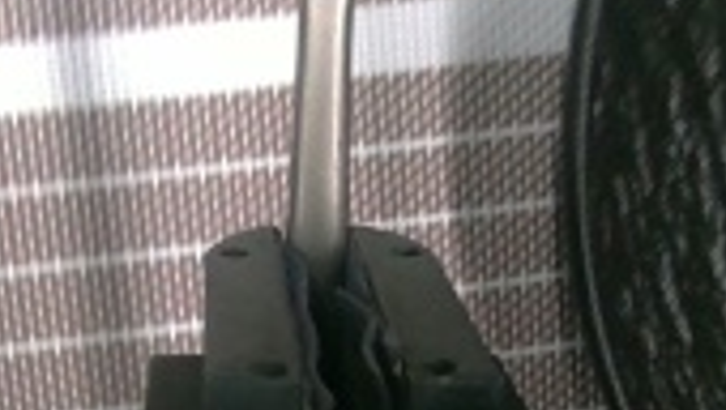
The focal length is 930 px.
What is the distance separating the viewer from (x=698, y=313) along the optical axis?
156mm

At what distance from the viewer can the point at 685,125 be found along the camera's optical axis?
15.2 cm

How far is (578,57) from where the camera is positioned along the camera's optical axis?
0.139 meters

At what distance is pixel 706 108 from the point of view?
15.4 cm

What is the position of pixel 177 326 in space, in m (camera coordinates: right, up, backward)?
(-0.031, -0.020, -0.153)

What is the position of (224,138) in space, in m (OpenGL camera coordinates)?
(-0.023, 0.011, -0.150)

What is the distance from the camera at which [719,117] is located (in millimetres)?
156

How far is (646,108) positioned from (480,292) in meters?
0.040

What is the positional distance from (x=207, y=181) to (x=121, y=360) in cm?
3.4

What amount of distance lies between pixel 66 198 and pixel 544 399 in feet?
0.297

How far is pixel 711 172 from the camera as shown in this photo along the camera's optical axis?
156mm

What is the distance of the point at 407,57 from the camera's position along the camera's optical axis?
156mm

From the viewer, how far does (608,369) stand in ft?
0.479

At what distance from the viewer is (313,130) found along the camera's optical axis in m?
0.109

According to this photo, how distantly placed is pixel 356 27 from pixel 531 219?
0.045m

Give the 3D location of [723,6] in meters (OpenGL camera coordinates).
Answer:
(0.054, 0.030, -0.153)

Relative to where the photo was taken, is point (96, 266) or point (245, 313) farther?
point (96, 266)

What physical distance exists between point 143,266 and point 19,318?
0.073 ft

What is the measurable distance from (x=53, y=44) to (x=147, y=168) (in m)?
0.024
